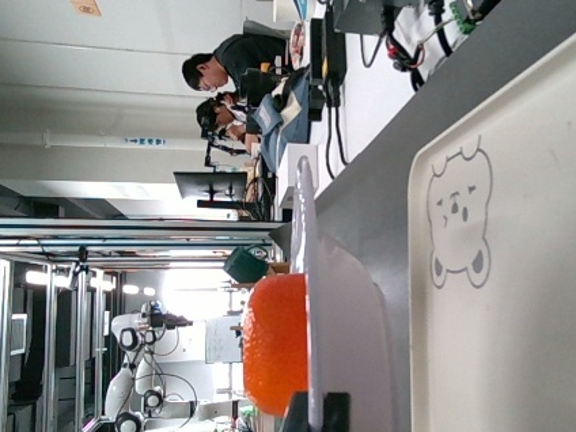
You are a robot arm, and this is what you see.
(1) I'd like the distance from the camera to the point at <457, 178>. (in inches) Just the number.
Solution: 14.7
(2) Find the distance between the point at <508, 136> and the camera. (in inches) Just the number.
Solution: 11.9
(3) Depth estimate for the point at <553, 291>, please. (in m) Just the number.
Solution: 0.252
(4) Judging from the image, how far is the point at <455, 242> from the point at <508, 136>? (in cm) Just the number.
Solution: 9.5
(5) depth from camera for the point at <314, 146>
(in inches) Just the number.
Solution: 43.7
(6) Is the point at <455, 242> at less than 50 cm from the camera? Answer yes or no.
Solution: yes
